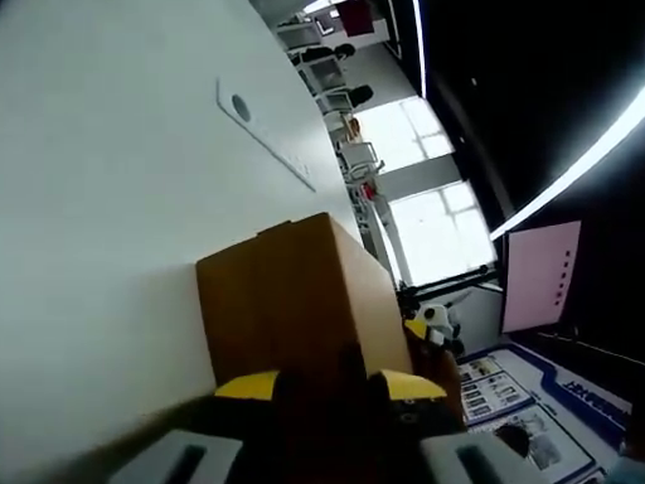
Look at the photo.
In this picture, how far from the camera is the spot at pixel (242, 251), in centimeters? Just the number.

13.4

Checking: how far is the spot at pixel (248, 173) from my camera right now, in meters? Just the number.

0.260

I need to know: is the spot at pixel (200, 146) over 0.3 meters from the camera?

no

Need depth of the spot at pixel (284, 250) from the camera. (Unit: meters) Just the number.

0.125

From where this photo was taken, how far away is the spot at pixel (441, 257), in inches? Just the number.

178.6

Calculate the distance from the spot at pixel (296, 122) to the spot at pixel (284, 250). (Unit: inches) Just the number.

19.3

